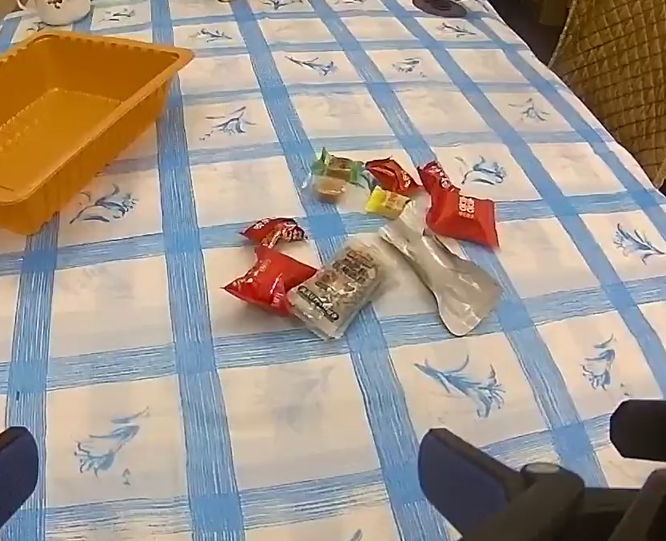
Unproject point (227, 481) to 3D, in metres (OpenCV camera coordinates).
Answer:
(-0.059, 0.123, 0.329)

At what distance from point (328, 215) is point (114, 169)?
0.661 ft

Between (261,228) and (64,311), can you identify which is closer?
(64,311)

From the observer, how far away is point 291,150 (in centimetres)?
55.7

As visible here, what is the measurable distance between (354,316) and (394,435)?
0.316ft

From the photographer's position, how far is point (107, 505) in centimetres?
30.7

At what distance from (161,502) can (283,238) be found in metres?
0.222

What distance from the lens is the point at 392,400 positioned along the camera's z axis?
1.251ft

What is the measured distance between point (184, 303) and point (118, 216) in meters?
0.115

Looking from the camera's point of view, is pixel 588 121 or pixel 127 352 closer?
pixel 127 352

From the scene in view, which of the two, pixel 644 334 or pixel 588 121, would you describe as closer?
pixel 644 334

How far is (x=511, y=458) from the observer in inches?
14.17

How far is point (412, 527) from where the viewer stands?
32.3 cm

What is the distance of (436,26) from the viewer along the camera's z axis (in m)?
0.815

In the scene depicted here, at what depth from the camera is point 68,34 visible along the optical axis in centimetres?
58.1

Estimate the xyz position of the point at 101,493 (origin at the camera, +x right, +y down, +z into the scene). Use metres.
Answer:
(-0.132, 0.131, 0.311)

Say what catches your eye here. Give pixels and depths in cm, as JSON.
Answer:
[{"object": "table", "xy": [101, 335], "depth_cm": 39.0}, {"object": "orange tray", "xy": [29, 119], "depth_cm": 56.8}]

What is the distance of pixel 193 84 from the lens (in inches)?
25.03
